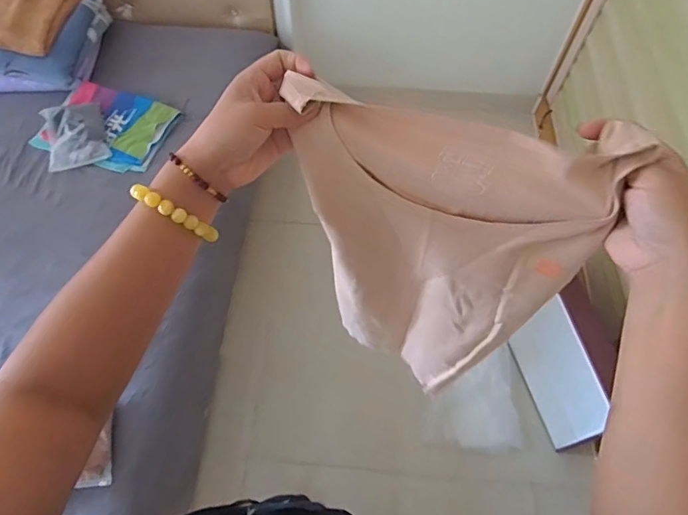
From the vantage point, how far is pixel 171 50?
168.8 centimetres

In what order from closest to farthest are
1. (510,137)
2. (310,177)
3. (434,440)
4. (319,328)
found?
1. (510,137)
2. (310,177)
3. (434,440)
4. (319,328)

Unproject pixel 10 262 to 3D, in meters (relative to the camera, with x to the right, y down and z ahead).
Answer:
(-0.894, 0.012, 1.297)

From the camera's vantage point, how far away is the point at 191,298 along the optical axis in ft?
4.035

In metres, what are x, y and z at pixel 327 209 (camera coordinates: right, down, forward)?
(-0.016, -0.048, 0.473)

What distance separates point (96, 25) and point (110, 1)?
8.86 inches

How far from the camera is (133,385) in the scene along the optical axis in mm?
1085

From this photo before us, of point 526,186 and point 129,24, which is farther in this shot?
point 129,24

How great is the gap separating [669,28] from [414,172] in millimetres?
1222

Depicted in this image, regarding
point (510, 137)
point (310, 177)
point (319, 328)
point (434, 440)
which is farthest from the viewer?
point (319, 328)

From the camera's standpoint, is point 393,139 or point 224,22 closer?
point 393,139

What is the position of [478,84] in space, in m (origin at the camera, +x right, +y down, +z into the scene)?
(0.535, -0.687, 1.895)

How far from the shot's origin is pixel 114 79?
5.472ft

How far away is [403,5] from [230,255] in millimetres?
1099

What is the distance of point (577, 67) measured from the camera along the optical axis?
1.668 metres

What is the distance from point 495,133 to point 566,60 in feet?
5.321

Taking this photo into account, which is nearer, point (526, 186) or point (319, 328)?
point (526, 186)

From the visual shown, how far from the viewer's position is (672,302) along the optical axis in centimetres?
35.2

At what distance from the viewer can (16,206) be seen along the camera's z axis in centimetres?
135.2

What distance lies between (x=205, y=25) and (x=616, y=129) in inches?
64.32

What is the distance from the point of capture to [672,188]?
35.5cm

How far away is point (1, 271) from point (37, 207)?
0.193m

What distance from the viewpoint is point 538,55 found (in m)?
1.770
